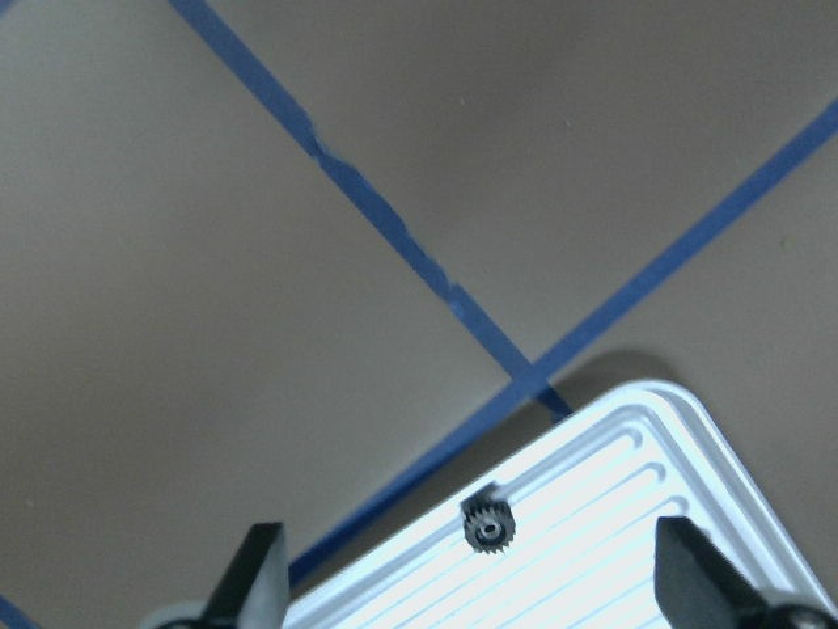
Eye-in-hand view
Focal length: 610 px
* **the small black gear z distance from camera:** 10 inches
